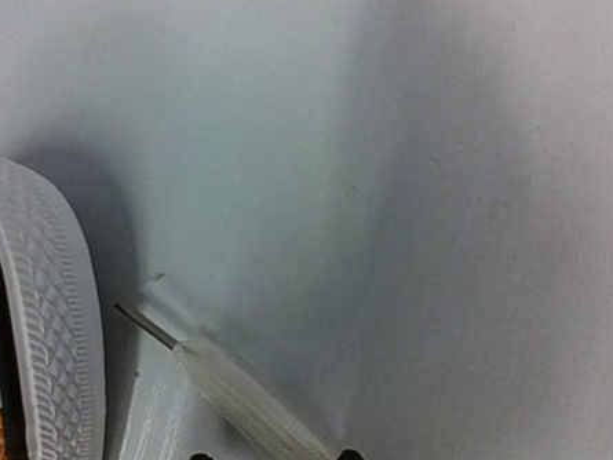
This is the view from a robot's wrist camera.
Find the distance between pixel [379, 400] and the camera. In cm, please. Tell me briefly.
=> The distance from the camera to pixel [379, 400] is 9.8 centimeters.
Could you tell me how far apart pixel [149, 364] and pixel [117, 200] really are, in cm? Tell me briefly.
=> The straight-line distance between pixel [149, 364] and pixel [117, 200] is 4.2 centimeters.
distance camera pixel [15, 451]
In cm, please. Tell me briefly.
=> Along the camera's viewing axis, pixel [15, 451] is 7.2 centimeters out.
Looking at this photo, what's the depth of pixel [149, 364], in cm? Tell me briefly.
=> The estimated depth of pixel [149, 364] from the camera is 10.6 centimeters.
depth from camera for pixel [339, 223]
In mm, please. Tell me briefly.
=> Seen from the camera, pixel [339, 223] lies at a depth of 105 millimeters.
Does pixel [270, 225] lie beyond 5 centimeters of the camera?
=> yes
